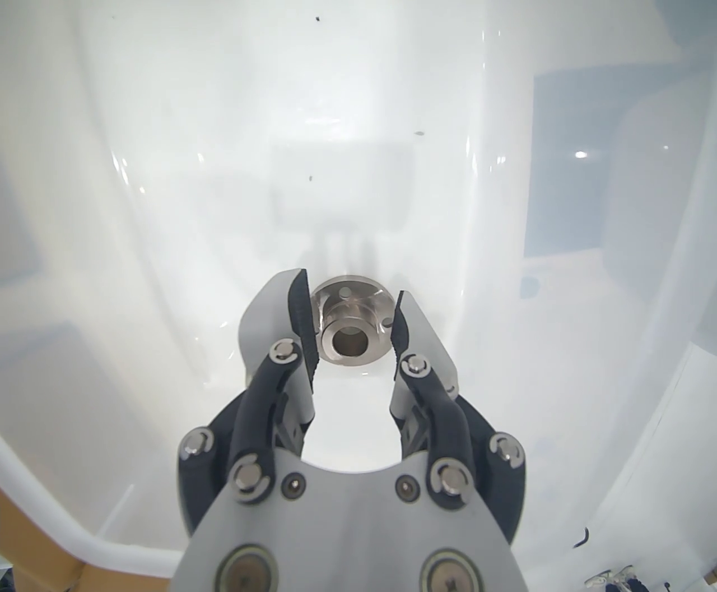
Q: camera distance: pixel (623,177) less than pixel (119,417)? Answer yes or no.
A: Yes
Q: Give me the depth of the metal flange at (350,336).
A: Approximately 0.137 metres.
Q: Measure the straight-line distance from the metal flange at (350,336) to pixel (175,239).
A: approx 0.108 metres
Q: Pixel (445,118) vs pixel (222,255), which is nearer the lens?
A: pixel (445,118)
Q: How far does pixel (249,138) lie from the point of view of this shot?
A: Estimated at 0.121 metres.
